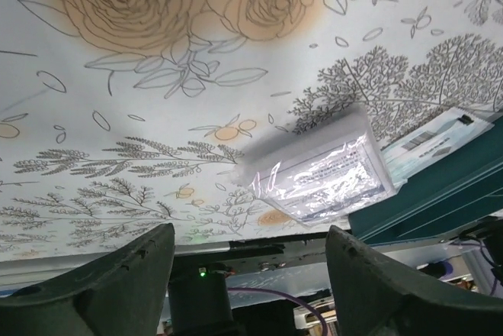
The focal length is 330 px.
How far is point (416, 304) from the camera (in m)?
0.062
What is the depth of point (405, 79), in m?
0.153
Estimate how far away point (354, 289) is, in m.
0.098
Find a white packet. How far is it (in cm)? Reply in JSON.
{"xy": [318, 179], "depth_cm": 18.3}
